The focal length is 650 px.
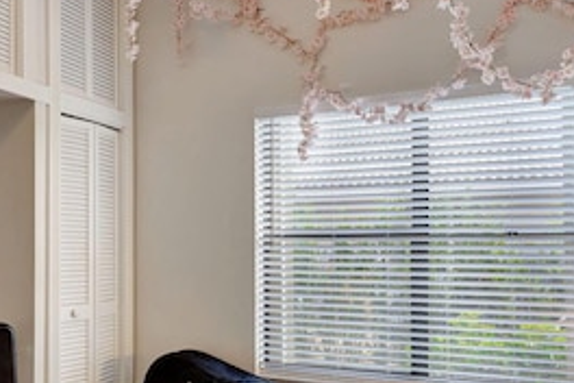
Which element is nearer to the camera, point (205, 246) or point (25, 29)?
point (25, 29)

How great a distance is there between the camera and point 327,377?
11.6 feet

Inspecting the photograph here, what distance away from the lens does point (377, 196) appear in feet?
11.8

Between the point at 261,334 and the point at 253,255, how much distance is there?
1.51 ft

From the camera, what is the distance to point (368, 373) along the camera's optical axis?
3.50 metres

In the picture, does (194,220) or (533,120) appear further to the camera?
(194,220)

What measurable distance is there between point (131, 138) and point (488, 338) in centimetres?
238

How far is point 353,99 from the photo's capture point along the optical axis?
3.61 meters

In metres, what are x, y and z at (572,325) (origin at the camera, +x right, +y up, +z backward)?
(1.33, -0.64, -3.18)

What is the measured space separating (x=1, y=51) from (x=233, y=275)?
173cm

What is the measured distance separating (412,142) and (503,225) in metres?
0.62

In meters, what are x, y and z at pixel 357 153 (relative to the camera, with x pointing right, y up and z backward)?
(0.37, 0.19, -3.64)

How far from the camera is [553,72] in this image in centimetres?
323

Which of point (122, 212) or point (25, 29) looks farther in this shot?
point (122, 212)

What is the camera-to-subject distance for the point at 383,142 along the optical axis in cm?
358

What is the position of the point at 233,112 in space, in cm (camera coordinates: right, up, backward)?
(-33, 45, -387)

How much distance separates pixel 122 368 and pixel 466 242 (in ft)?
7.08

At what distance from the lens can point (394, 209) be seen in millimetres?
3543

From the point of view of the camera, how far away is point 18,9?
328 centimetres

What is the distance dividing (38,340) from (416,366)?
198 centimetres

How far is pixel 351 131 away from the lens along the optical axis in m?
3.65
